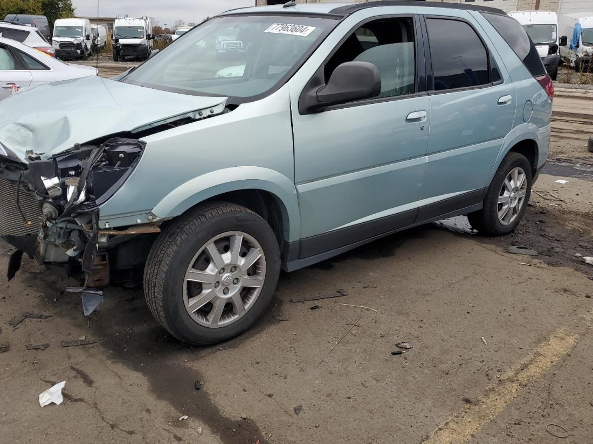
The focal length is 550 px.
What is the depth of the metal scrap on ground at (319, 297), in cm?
373.2
